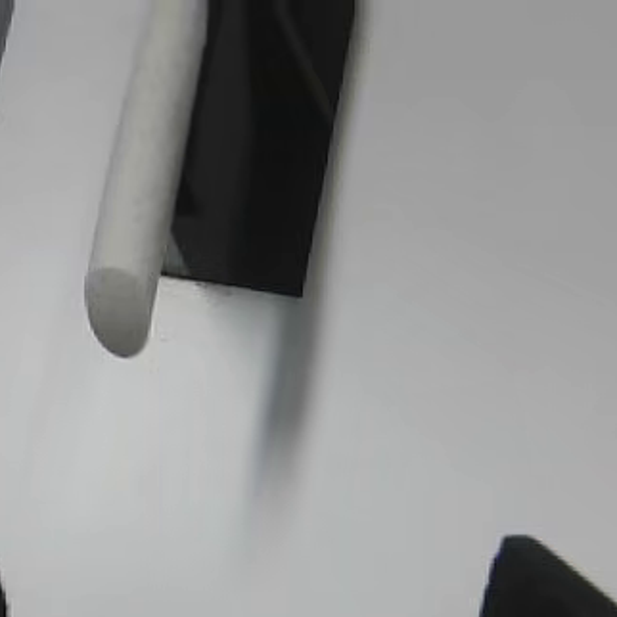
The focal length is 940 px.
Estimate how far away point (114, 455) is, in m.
0.405
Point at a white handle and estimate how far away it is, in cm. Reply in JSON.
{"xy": [146, 161], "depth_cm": 26.6}
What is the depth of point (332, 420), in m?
0.399
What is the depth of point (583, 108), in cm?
41.1
